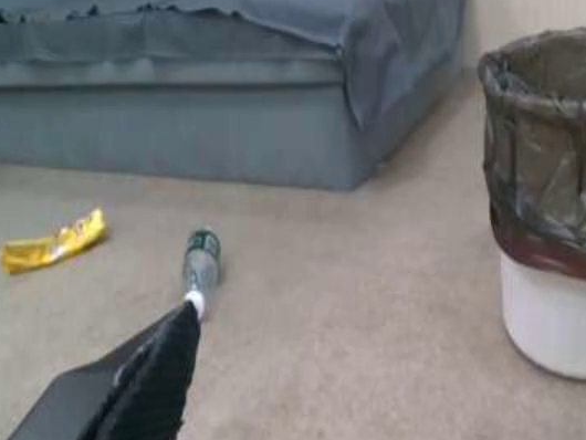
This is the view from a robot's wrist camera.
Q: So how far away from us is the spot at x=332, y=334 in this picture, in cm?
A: Maybe 74.1 cm.
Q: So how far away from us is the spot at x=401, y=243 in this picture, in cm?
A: Maybe 90.8 cm.
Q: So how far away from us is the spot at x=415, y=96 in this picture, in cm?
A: Maybe 127.9 cm.
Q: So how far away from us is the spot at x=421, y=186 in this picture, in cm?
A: Maybe 106.7 cm.
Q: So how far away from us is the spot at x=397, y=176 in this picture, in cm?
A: Maybe 112.6 cm.
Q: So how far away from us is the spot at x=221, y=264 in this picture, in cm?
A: Maybe 94.0 cm.
